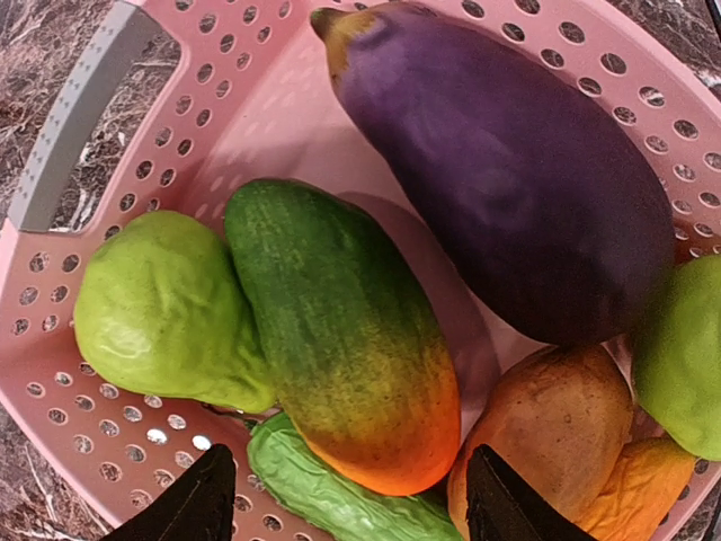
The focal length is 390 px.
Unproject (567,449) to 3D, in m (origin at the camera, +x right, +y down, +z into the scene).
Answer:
(0.070, 0.057, 0.102)

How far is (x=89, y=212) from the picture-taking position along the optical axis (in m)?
0.12

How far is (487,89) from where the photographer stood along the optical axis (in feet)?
0.30

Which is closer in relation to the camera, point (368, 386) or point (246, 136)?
point (368, 386)

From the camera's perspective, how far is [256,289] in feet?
0.37

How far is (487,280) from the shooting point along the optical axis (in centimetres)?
10.5

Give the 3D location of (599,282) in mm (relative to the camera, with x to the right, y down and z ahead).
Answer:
(66, 3, 87)

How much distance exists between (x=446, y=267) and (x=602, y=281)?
7.3 cm

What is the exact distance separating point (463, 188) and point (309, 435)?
8.4 centimetres

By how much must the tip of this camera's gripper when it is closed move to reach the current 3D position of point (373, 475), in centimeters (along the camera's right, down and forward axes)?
(0.7, 1.1, 1.4)

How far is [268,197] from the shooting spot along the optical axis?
0.370 feet

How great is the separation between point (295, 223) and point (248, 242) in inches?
0.62

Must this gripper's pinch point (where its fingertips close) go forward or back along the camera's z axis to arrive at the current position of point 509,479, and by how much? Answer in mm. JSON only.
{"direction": "back", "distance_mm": 22}

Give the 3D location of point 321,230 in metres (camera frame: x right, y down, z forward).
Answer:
(-0.008, -0.012, 0.111)

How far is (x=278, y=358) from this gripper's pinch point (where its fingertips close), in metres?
0.04

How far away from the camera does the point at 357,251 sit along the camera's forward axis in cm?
11.2

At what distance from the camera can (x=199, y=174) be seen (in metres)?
0.17

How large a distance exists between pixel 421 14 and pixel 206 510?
0.486 feet

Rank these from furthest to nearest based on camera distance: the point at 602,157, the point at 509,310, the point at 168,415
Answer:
the point at 168,415 → the point at 509,310 → the point at 602,157

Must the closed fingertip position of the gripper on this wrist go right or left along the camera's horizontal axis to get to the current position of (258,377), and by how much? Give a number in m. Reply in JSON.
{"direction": "left", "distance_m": 0.034}

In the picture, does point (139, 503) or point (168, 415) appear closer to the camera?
point (139, 503)

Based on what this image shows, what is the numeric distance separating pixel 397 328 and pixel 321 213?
0.04 m

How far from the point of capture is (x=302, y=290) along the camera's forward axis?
0.11 metres

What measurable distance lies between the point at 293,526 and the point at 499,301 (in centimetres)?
12.0

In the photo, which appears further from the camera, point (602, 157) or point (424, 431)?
point (424, 431)

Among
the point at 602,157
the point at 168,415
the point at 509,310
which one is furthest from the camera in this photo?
the point at 168,415

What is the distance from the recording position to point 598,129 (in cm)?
8.6
